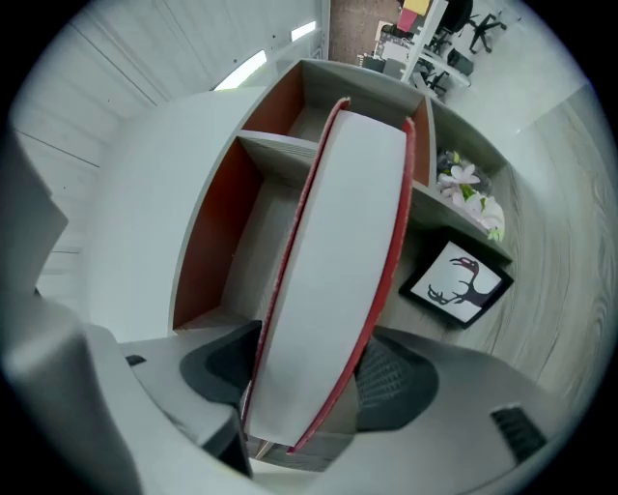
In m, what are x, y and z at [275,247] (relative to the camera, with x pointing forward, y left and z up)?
(0.296, 0.069, 0.001)

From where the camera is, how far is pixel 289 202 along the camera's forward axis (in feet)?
0.981

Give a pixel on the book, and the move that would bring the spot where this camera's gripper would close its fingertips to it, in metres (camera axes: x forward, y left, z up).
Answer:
[334,261], offset (-0.042, -0.018, 0.047)

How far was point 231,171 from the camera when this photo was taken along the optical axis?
0.641 ft

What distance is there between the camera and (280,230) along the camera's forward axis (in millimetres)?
297

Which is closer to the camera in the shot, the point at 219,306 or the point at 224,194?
the point at 224,194

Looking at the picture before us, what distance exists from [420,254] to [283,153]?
33.3cm

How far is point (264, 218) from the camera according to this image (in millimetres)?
299

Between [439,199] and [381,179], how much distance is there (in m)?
0.169

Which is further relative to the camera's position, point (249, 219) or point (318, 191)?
point (249, 219)

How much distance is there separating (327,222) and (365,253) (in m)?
0.022

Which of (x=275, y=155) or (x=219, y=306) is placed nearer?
(x=275, y=155)

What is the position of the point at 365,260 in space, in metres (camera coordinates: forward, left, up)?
(0.063, -0.025, -0.006)

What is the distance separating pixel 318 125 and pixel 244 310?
0.472 metres

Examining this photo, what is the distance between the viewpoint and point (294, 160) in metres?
0.200

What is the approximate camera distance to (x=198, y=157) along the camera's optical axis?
1.063 feet

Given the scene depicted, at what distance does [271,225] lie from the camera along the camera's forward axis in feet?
0.977

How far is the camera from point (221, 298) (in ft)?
0.948
